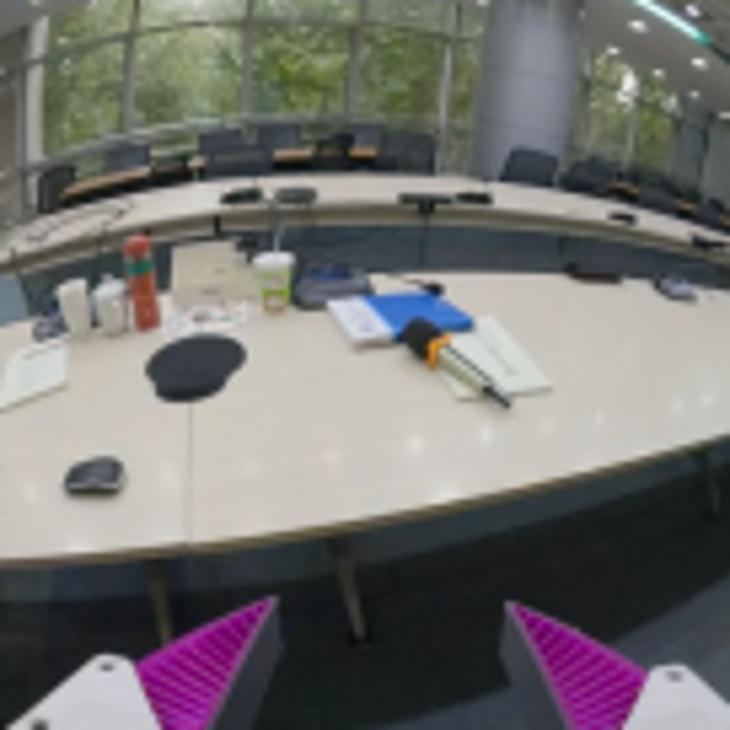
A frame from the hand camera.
**What is the depth value of the small dark mouse near x=93, y=475?
[A] 605 mm
[B] 918 mm
[C] 399 mm**
[A]

**Can you tell me whether the spot at pixel x=169, y=201 or the long pale conference table near x=383, y=453 is closer to the camera?
[A] the spot at pixel x=169, y=201
[B] the long pale conference table near x=383, y=453**
[B]

**Let me know the depth of the spot at pixel x=689, y=512.
[A] 1583 mm
[B] 3179 mm**
[A]

**Estimate the distance between the camera and the spot at pixel x=458, y=496.
[A] 443 mm
[B] 643 mm**
[B]

**If I'm looking through this camera, how far away is the spot at pixel x=362, y=544?
[A] 1487 mm
[B] 2224 mm**
[A]

**1100 mm — is the spot at pixel x=464, y=517 closer than that to the camera?
[A] No
[B] Yes**
[A]

**Tell me how far into the scene the spot at pixel x=120, y=378 sits, measured from the camera.
[A] 1512 mm
[B] 493 mm
[C] 2650 mm
[D] 863 mm**
[D]

